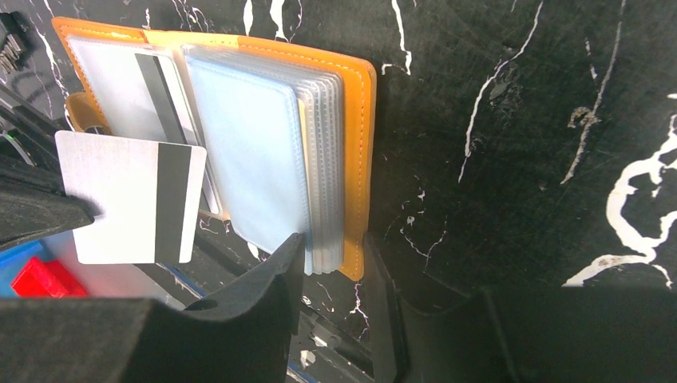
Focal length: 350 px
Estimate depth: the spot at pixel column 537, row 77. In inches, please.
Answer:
3.5 in
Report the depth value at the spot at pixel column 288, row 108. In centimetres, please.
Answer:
11.0 cm
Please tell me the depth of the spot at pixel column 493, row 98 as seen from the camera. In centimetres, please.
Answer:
9.7 cm
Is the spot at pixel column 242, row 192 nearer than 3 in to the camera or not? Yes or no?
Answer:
no
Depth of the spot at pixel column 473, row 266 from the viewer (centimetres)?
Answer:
13.1 cm
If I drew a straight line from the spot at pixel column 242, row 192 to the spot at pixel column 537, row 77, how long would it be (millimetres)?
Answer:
122 mm
